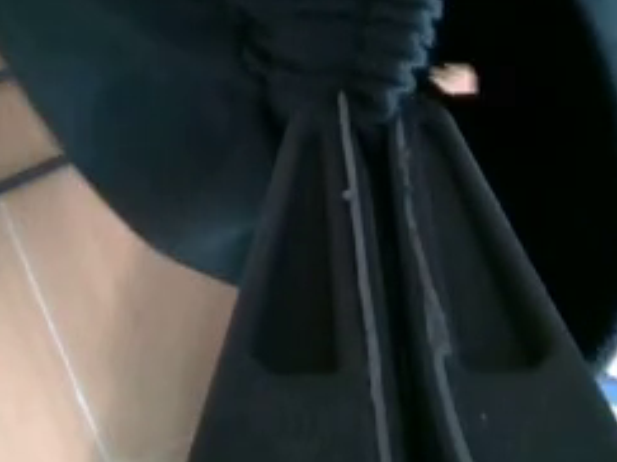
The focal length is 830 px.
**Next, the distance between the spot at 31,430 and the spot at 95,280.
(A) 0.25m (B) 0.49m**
A

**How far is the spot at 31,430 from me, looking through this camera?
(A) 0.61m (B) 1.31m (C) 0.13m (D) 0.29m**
B

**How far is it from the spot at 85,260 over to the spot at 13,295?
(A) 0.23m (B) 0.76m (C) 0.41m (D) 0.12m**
D

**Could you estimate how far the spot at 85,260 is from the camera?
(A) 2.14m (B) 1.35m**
B

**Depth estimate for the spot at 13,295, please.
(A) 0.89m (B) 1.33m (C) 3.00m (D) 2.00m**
B

